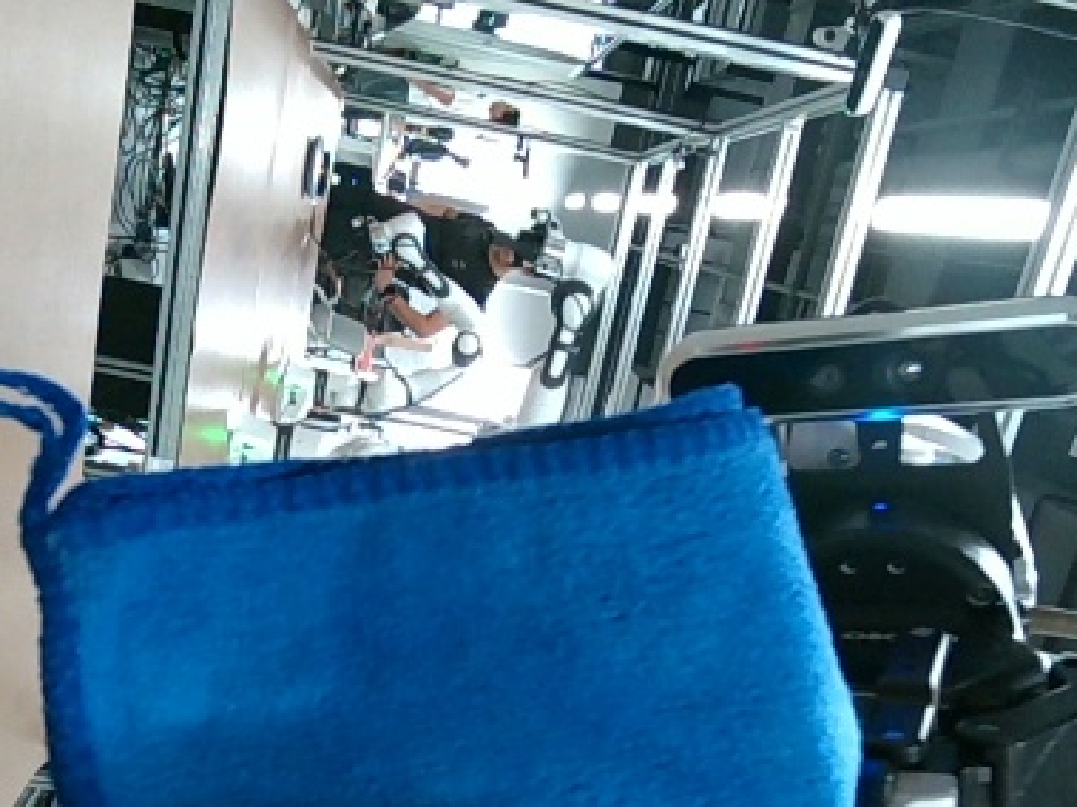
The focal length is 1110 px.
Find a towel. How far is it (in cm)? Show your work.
Position in the image: (419, 731)
Opposite edges: (61, 792), (851, 792)
Size in the image = 851 - 61 = 790 px
Real size ≈ 12.0 cm
Depth = focal length · real size / size in the image = 1110 · 12.0 / 790 = 16.9 cm
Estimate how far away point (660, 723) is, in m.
0.172
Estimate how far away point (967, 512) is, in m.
0.265
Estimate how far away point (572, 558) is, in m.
0.173
